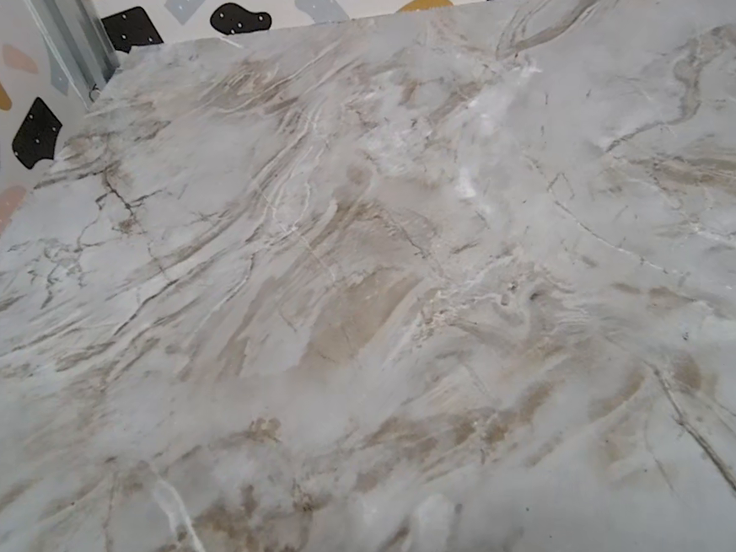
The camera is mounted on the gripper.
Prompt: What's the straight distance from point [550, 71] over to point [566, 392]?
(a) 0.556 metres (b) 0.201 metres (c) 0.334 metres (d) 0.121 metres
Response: (b)

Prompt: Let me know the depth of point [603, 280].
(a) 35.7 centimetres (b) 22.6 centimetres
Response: (b)

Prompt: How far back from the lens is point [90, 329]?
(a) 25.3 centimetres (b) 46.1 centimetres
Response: (a)

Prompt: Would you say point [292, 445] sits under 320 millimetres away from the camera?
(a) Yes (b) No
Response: (a)

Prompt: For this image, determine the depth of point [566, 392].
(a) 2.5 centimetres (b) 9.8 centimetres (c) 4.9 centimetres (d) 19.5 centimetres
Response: (d)

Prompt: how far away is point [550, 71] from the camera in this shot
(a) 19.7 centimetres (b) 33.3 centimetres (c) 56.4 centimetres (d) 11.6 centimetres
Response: (b)

